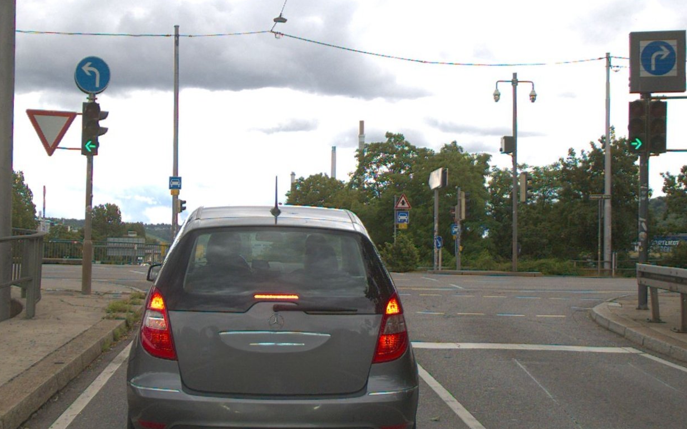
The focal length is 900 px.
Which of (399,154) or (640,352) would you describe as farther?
(399,154)

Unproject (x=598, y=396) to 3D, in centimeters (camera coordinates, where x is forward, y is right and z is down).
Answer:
(806, 223, 153)

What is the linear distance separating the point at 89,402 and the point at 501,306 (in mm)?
11235

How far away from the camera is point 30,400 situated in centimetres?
641

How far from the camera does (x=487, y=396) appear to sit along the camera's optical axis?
7938 millimetres

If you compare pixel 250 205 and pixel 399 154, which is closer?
pixel 250 205

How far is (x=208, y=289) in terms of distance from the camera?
5.19 m

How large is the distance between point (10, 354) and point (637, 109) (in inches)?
453

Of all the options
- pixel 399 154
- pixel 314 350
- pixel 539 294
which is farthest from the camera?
pixel 399 154

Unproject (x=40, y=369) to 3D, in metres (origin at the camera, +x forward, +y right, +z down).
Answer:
(7.60, -2.61, 1.27)

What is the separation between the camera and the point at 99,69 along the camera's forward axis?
15.0m

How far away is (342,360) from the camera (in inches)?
200

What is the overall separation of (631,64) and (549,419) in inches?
404

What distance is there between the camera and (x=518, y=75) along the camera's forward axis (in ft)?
98.8

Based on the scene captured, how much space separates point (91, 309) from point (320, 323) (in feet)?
27.3

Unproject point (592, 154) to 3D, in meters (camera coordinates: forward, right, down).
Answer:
(50.69, 13.75, -3.20)

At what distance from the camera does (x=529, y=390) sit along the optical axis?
325 inches

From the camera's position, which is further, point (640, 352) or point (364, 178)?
point (364, 178)

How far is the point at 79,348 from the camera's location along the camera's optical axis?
8.88 m

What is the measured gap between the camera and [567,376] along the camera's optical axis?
9.03 m

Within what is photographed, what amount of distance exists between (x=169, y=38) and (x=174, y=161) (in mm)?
6126

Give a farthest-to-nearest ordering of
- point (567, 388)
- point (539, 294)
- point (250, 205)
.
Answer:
point (539, 294) > point (567, 388) > point (250, 205)

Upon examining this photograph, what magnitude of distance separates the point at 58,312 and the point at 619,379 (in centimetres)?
734
